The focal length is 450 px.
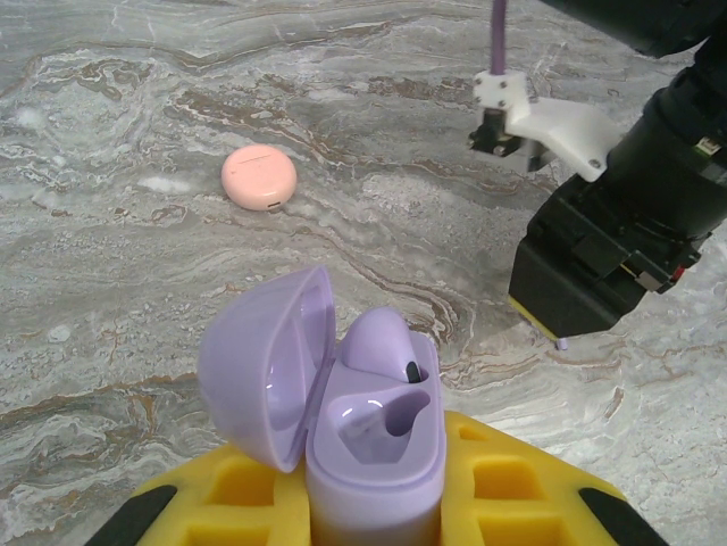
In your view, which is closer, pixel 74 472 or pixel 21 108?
pixel 74 472

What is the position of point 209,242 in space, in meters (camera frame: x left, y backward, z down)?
(0.101, -0.283, -0.020)

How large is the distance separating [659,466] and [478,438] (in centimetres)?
25.4

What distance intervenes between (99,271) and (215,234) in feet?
0.23

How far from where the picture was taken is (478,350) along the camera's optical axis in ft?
0.91

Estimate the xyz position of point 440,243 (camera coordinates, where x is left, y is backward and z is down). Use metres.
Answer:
(-0.050, -0.315, -0.021)

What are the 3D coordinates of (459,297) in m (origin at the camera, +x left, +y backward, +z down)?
(-0.060, -0.295, 0.016)

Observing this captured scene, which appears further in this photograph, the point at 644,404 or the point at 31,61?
the point at 31,61

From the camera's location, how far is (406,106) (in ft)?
1.26

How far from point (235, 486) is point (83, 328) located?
22.1 centimetres

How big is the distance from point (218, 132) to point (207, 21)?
14.3 cm

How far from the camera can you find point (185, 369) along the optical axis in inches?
9.48

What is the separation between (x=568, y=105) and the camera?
22.8 cm

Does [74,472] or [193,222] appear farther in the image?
[193,222]

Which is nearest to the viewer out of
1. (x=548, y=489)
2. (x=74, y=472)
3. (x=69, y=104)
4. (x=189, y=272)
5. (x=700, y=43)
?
(x=548, y=489)

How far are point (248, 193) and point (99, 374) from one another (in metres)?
0.13

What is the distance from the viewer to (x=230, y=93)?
35.5 cm

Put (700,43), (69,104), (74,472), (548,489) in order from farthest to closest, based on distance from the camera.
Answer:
(69,104) > (74,472) > (700,43) > (548,489)

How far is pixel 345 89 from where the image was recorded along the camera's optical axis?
1.254 ft

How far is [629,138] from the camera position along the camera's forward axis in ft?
0.64

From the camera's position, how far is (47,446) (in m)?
0.21

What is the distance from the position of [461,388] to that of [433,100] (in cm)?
25.8

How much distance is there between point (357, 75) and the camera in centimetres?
39.5
